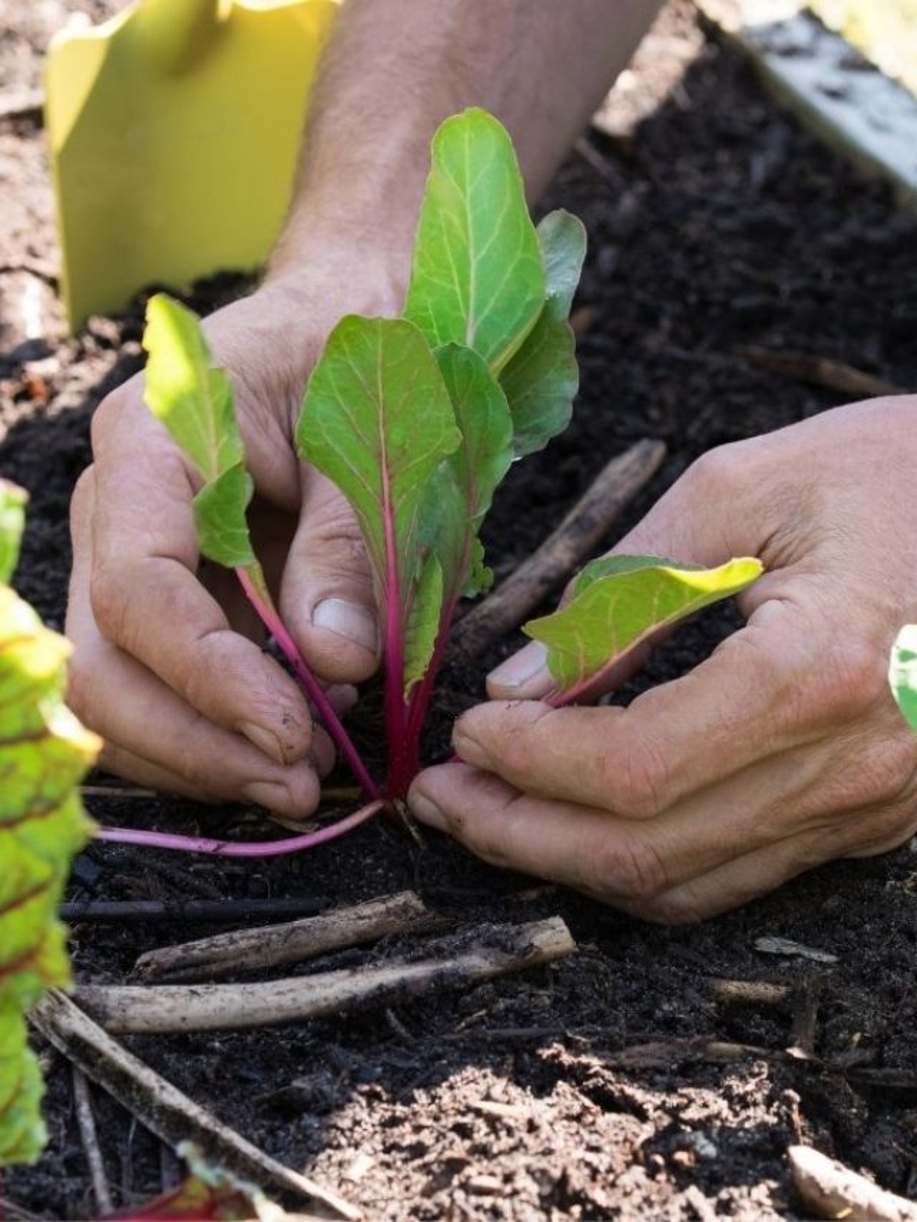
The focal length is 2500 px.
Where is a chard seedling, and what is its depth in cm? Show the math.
Location: (427, 447)
Opposite edges: (393, 802), (456, 115)
Apparent size = sqrt((456 - 393)^2 + (802 - 115)^2) = 690 px
Actual size: about 14.1 cm
Depth = focal length * actual size / apparent size = 2500 * 14.1 / 690 = 51.1 cm
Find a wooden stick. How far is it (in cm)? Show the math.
Location: (323, 986)
Opposite edges: (99, 1020), (572, 947)
Apparent size = sqrt((572 - 99)^2 + (1020 - 947)^2) = 479 px
Actual size: about 9.4 cm
Depth = focal length * actual size / apparent size = 2500 * 9.4 / 479 = 49.1 cm
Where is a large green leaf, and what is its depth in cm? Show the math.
Location: (380, 434)
Opposite edges: (366, 320), (403, 606)
Apparent size = sqrt((403 - 366)^2 + (606 - 320)^2) = 288 px
Actual size: about 5.7 cm
Depth = focal length * actual size / apparent size = 2500 * 5.7 / 288 = 49.5 cm
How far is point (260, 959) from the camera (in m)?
0.510
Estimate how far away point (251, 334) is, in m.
0.584
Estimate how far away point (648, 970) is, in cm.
51.6
